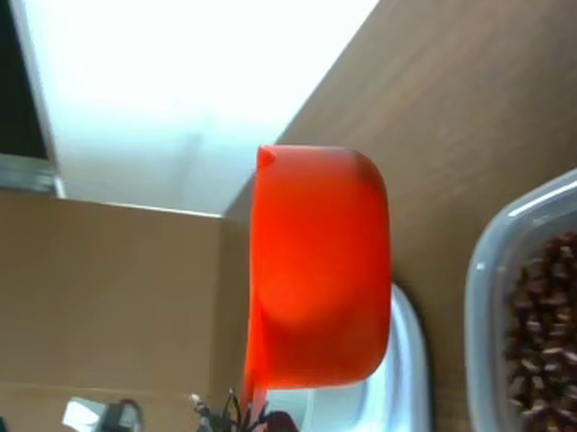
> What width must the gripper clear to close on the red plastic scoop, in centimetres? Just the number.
3.1
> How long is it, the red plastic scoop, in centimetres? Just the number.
5.4
